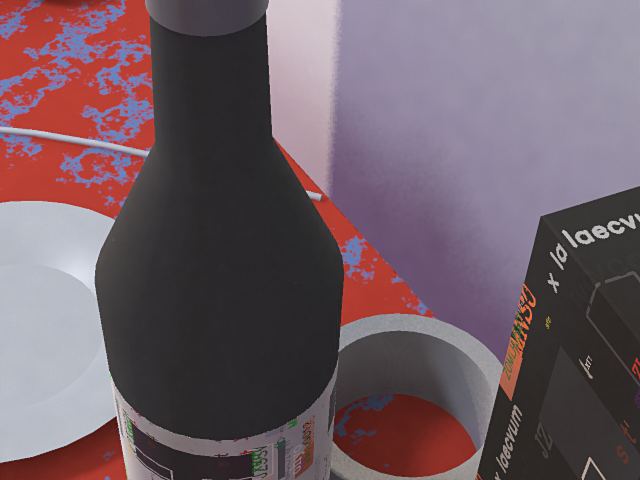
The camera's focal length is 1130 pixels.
- So how far away from us is the surface at (276, 67) in this picture?
- Approx. 1307 millimeters
- So how far away from us is the surface at (11, 358) in this picture?
- Approx. 545 millimeters
- So how far away from us is the surface at (462, 455) in this picture?
- Approx. 520 millimeters
- So how far away from us is the surface at (200, 441) in this picture?
- Approx. 346 millimeters
- So how far away from us is the surface at (336, 463) in this picture?
- Approx. 459 millimeters
- So how far away from us is the surface at (511, 421) in this picture?
- Approx. 403 millimeters
